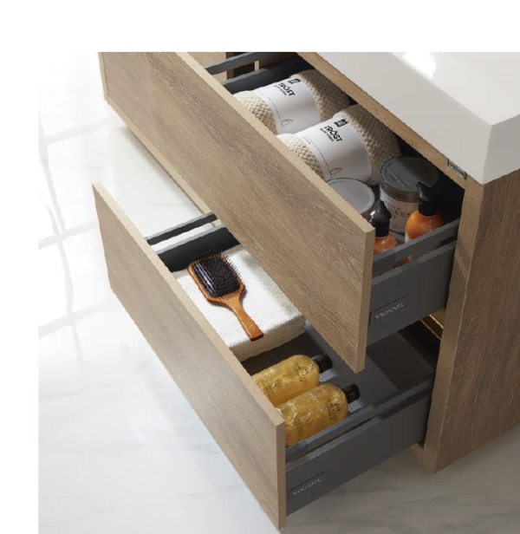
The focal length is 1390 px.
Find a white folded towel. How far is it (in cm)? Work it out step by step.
Location: (254, 304)
Edge pixels: (185, 270), (294, 337)
Apparent size = sqrt((294 - 185)^2 + (337 - 270)^2) = 128 px
Physical size: about 29.3 cm
Depth = focal length * physical size / apparent size = 1390 * 29.3 / 128 = 318.2 cm
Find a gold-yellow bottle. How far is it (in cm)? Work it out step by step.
Location: (291, 377)
Edge pixels: (260, 388), (330, 361)
Apparent size = sqrt((330 - 260)^2 + (388 - 361)^2) = 75 px
Physical size: about 16.5 cm
Depth = focal length * physical size / apparent size = 1390 * 16.5 / 75 = 305.8 cm
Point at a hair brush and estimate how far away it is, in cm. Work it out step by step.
Location: (224, 289)
Edge pixels: (201, 258), (259, 338)
Apparent size = sqrt((259 - 201)^2 + (338 - 258)^2) = 99 px
Physical size: about 22.6 cm
Depth = focal length * physical size / apparent size = 1390 * 22.6 / 99 = 317.3 cm
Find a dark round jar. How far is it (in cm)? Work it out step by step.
Location: (405, 186)
Edge pixels: (390, 229), (416, 157)
Apparent size = sqrt((416 - 390)^2 + (229 - 157)^2) = 77 px
Physical size: about 15.5 cm
Depth = focal length * physical size / apparent size = 1390 * 15.5 / 77 = 279.8 cm
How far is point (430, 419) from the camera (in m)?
2.992
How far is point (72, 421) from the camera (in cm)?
330.9
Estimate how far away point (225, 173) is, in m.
2.820
